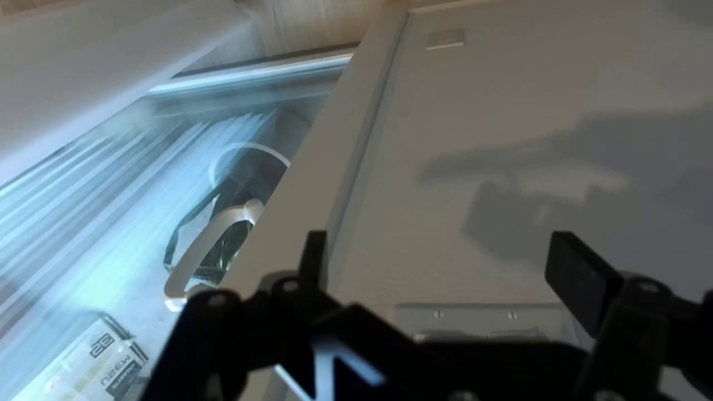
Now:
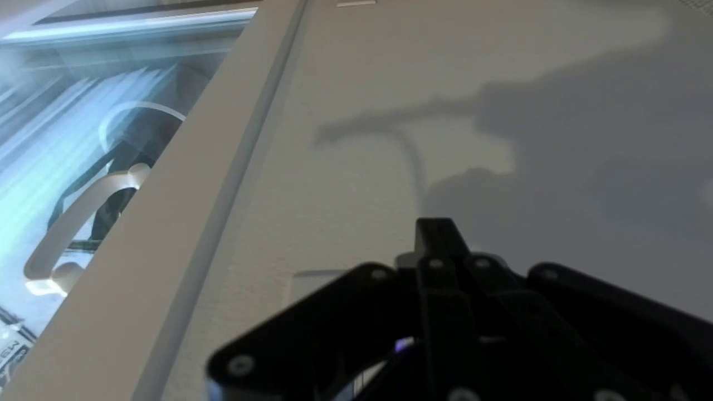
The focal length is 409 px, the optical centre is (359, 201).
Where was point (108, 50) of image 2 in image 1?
[220, 99]
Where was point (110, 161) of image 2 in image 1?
[216, 196]
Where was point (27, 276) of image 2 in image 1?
[166, 295]
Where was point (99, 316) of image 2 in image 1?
hidden
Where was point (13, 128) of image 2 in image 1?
[143, 167]
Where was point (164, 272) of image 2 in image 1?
hidden
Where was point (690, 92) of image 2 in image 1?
out of view
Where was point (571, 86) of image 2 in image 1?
[683, 120]
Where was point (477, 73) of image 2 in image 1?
[574, 109]
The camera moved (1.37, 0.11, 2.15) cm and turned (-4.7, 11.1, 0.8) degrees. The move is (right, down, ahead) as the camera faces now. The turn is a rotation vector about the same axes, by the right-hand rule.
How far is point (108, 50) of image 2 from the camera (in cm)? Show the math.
In image 1: (220, 99)
Lens distortion: small
With the camera's turn undone = (220, 99) rotated by (4.7, -11.1, -0.8) degrees = (117, 54)
Disparity in x = 117 - 108 = 9 px, too small to triangulate
Depth by eye ≈ 126.6 cm
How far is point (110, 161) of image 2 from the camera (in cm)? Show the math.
In image 1: (216, 196)
Lens distortion: small
With the camera's turn undone = (216, 196) rotated by (4.7, -11.1, -0.8) degrees = (118, 163)
Disparity in x = 118 - 110 = 8 px, too small to triangulate
Depth by eye ≈ 117.3 cm
